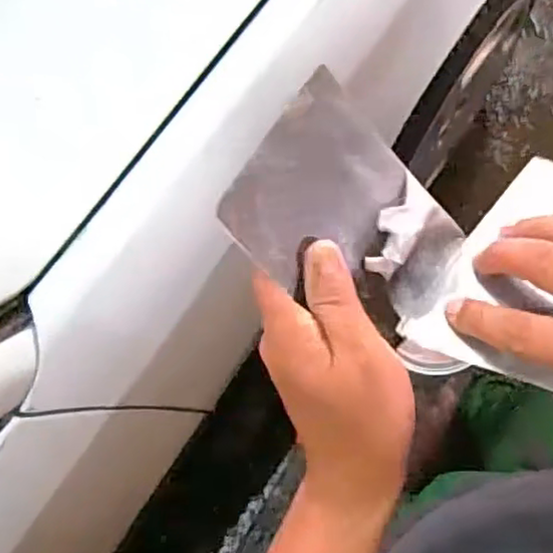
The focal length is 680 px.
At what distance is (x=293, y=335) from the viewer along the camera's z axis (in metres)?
0.321

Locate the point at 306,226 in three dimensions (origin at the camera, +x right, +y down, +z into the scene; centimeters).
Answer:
(1.5, -2.5, 33.0)

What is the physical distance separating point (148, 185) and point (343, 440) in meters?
0.387

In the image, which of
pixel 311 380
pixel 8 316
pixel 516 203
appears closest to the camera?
pixel 311 380

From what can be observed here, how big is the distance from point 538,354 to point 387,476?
3.61 inches

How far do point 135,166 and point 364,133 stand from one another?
0.336m

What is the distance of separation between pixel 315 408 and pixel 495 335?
9.3 cm

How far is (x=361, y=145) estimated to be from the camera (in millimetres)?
343

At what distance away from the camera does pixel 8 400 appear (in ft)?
2.014

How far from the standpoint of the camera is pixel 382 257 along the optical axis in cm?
35.0

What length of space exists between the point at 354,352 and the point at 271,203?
0.262 ft

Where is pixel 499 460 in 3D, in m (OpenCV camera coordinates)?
(0.267, 0.219, 0.803)

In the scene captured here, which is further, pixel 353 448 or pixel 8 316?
pixel 8 316

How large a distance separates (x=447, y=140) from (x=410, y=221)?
0.998 m

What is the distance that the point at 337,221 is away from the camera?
34.0 cm

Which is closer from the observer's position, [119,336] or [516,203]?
[516,203]

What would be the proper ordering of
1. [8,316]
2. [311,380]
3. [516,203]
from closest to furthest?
[311,380] < [516,203] < [8,316]

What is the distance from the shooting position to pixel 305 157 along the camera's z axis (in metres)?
0.326

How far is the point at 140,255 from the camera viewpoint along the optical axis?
25.77 inches

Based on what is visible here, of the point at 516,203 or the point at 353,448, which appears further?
the point at 516,203

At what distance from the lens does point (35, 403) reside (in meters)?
0.618

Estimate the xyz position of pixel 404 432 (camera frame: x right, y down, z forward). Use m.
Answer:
(0.062, 0.074, 0.324)

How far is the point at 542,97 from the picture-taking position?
1474 millimetres
